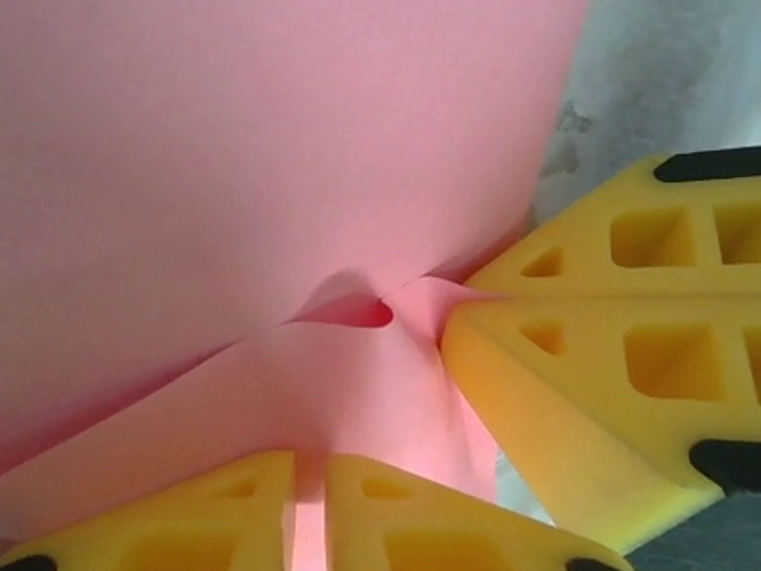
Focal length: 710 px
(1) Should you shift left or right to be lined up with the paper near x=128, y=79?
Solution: left
